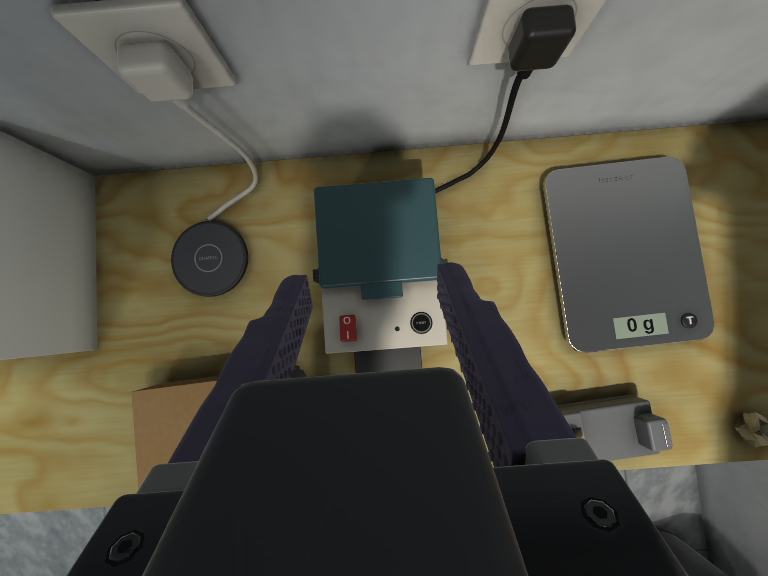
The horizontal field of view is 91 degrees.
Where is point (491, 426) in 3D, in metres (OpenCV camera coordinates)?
(0.025, 0.032, 0.087)

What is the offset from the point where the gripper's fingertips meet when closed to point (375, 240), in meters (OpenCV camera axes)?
(-0.004, -0.045, 0.194)

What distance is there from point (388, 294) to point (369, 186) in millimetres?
108

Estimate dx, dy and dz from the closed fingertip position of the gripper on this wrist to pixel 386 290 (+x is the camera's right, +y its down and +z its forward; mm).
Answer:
(7, 3, 190)

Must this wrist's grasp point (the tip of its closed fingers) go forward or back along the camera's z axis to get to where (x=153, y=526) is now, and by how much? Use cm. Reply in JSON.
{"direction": "back", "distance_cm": 11.3}

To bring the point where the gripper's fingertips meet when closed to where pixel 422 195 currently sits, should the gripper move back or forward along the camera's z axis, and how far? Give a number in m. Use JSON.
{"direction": "forward", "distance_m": 0.197}

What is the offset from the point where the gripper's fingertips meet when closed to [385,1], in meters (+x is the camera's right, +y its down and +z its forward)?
(0.006, -0.193, 0.085)

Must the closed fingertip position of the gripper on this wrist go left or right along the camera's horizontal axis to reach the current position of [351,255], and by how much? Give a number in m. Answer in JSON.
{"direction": "left", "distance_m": 0.027}

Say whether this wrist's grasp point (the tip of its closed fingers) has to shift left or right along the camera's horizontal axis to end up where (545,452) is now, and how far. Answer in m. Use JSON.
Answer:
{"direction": "right", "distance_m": 0.036}

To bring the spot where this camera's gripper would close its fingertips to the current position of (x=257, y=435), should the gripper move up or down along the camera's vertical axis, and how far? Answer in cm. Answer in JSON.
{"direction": "down", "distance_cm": 1.7}

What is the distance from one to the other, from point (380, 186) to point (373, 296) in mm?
108

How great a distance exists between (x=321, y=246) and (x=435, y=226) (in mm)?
112

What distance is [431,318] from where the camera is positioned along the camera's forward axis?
366mm

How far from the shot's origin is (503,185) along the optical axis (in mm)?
466

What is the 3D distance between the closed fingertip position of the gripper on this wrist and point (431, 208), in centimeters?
21.6

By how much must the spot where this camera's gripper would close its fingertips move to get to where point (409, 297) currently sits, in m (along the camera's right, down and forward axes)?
(0.030, 0.010, 0.201)

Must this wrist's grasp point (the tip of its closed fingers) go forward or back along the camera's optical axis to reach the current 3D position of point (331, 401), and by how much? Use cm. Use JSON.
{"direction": "back", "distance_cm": 12.3}

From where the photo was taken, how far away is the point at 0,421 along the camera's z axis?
0.454 metres

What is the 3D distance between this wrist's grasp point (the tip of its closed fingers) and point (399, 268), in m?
0.193

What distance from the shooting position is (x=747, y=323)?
1.466 ft
